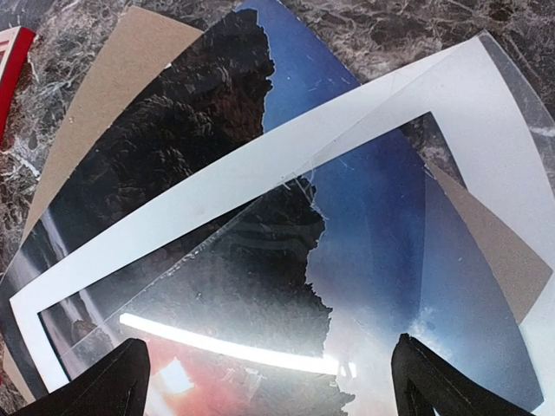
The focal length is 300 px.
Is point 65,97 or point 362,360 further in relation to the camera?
point 65,97

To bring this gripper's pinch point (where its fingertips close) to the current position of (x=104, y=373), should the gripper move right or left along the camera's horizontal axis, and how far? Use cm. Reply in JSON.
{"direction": "left", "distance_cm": 4.8}

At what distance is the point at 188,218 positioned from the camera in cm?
14.8

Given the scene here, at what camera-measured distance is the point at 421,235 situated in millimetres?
122

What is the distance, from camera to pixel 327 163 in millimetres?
132

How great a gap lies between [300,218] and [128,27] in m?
0.17

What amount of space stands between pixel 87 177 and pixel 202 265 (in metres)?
0.10

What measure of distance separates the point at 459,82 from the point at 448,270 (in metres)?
0.09

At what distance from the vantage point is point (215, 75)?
14.5cm

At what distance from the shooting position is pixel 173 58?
0.498ft

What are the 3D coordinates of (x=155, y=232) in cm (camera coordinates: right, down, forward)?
(-6.2, 1.3, 15.3)

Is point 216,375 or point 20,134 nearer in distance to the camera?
point 216,375

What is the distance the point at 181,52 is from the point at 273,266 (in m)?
0.13

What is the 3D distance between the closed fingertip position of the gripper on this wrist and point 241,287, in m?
0.05

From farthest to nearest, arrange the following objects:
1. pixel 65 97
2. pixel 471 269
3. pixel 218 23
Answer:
pixel 65 97 → pixel 218 23 → pixel 471 269

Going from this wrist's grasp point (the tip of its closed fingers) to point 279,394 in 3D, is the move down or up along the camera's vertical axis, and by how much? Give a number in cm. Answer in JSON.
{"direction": "down", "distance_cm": 4.8}

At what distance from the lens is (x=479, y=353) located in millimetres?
114

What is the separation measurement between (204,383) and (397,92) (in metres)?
0.19

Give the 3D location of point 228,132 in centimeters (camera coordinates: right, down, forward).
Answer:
(-2.0, -3.8, 14.3)

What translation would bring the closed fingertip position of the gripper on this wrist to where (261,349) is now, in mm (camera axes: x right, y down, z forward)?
(-5, 20, 47)

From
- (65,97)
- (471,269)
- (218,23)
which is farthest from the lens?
(65,97)

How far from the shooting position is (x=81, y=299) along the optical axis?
0.17m

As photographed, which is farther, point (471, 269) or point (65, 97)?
point (65, 97)

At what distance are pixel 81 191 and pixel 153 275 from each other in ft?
0.26

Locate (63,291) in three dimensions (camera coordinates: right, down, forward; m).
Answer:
(-0.151, 0.061, 0.177)

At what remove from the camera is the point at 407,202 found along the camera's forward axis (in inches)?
4.86

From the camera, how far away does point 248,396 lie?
0.467 feet
